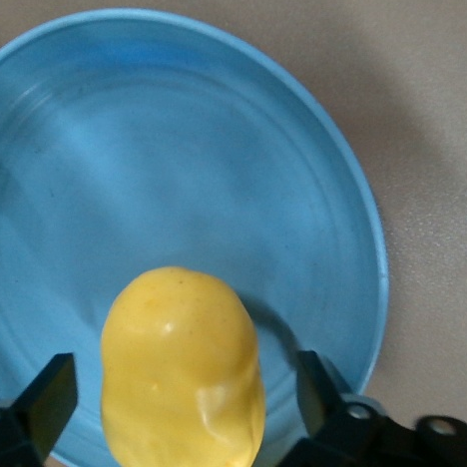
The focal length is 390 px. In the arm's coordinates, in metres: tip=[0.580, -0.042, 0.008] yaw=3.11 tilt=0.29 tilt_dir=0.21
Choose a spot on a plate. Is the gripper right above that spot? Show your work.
Plate: at (124, 143)
Where the gripper would land: (186, 369)
Gap right in the picture: about -0.029 m
Gap up in the picture: about 0.095 m
Picture right, in the arm's axes = (cos(yaw), sin(yaw)) = (cos(3.11), sin(3.11)) = (-1.000, 0.032)
Picture up, in the arm's axes = (-sin(yaw), cos(yaw)) = (-0.032, -1.000)
Move = gap right * picture right + gap up * picture up = -0.029 * (-1.000, 0.032) + 0.095 * (-0.032, -1.000) = (0.026, -0.096) m
Goal = tip + move = (0.580, -0.042) + (0.026, -0.096) = (0.606, -0.138) m
Length of the move = sqrt(0.026^2 + (-0.096)^2) = 0.099 m
Lined up (within 0.02 m)? 0.099 >= 0.02, so no
